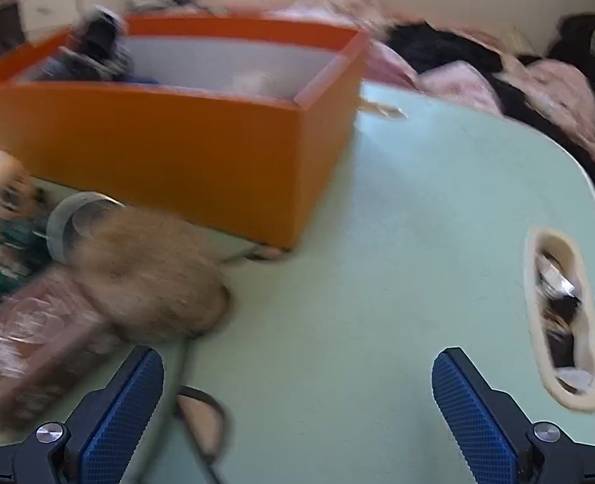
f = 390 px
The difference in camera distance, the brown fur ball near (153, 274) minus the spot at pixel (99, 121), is -2.7 centimeters.
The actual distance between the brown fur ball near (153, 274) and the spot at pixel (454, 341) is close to 10.7 centimeters.
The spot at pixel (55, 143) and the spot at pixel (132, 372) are 14.2 centimeters apart.
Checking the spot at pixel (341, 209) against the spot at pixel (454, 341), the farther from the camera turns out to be the spot at pixel (341, 209).
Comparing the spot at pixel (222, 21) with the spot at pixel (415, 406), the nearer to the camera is the spot at pixel (415, 406).
